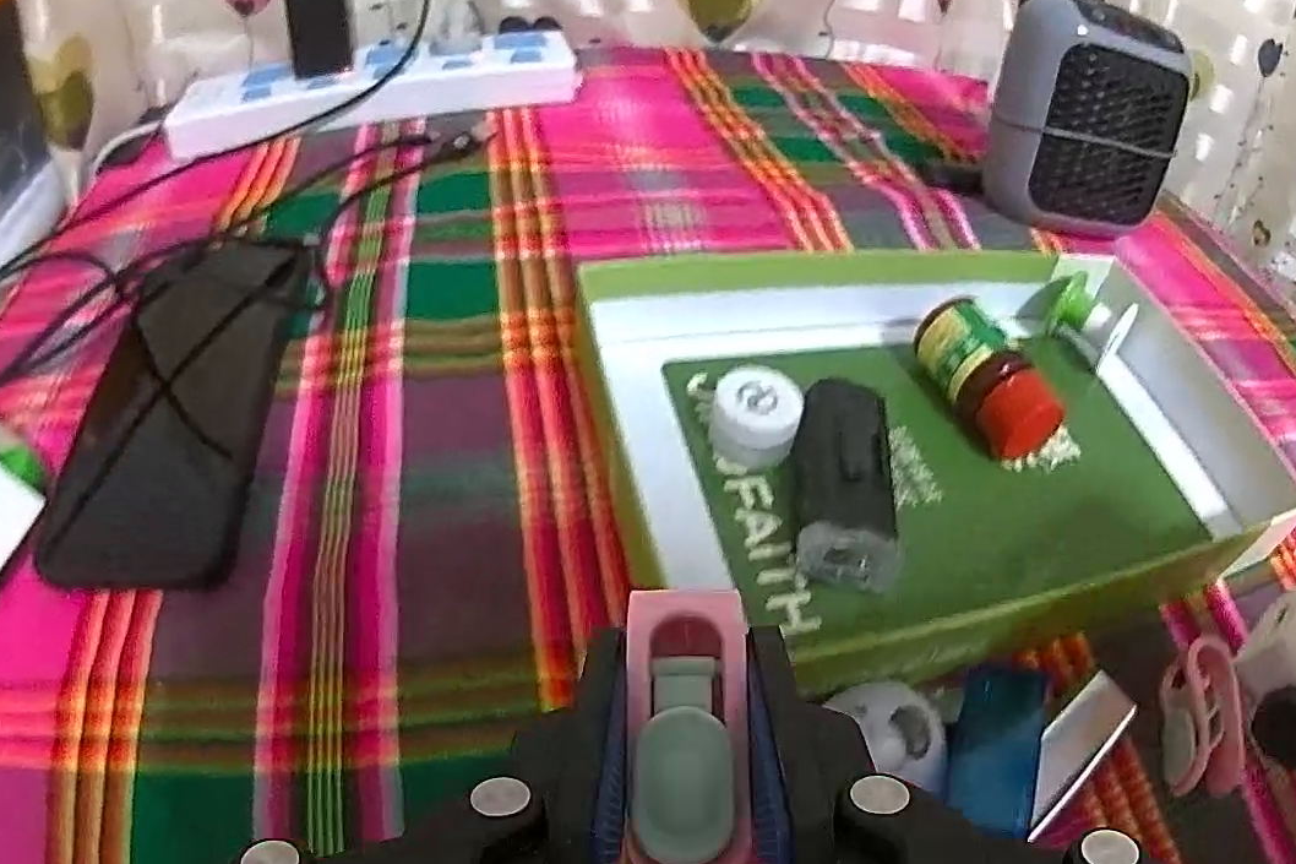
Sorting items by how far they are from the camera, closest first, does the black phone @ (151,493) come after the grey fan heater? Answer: no
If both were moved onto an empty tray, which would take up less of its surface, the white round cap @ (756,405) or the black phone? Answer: the white round cap
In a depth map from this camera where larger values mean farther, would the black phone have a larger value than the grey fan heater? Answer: no
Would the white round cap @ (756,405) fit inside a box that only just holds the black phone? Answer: yes
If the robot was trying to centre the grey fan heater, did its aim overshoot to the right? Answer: no
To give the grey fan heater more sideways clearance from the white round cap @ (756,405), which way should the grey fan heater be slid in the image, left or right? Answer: right
